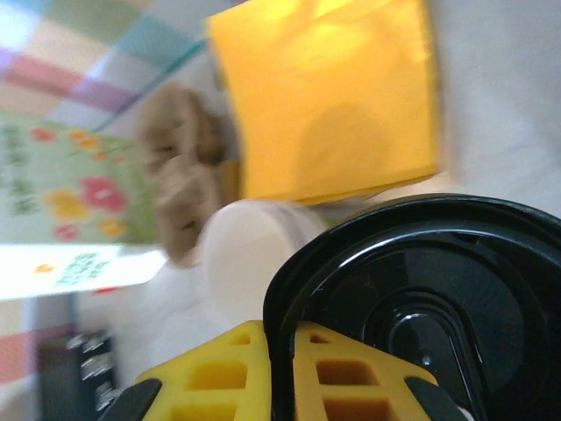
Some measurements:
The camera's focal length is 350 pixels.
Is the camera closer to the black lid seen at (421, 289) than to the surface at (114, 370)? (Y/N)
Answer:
Y.
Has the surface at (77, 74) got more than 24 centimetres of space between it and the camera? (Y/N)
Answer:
Y.
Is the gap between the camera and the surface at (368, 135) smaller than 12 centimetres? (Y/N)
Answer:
N.
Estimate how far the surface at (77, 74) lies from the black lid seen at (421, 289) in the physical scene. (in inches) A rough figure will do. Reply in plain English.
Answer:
Straight-line distance, the black lid seen at (421, 289) to the surface at (77, 74): 24 inches.
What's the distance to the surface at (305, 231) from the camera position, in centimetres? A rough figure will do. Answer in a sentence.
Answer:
The estimated depth of the surface at (305, 231) from the camera is 21 centimetres.
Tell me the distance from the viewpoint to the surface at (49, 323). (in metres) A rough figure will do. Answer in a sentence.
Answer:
Relative to the camera, the surface at (49, 323) sits at a depth of 0.74 metres.
